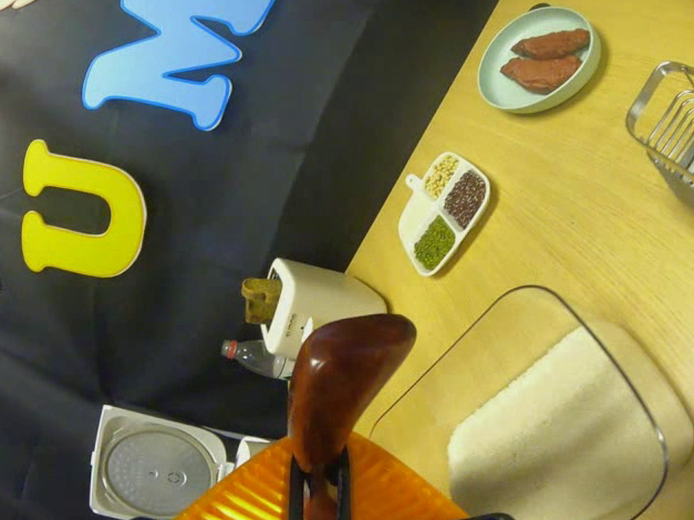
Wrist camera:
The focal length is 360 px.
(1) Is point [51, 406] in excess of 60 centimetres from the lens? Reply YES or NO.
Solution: YES
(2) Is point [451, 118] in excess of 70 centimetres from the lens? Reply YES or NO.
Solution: NO
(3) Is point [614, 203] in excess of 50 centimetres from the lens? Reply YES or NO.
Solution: NO
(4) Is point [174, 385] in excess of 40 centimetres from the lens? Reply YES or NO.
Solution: YES
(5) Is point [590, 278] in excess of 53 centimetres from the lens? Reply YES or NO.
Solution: NO
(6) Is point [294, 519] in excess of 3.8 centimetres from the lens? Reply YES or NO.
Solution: YES
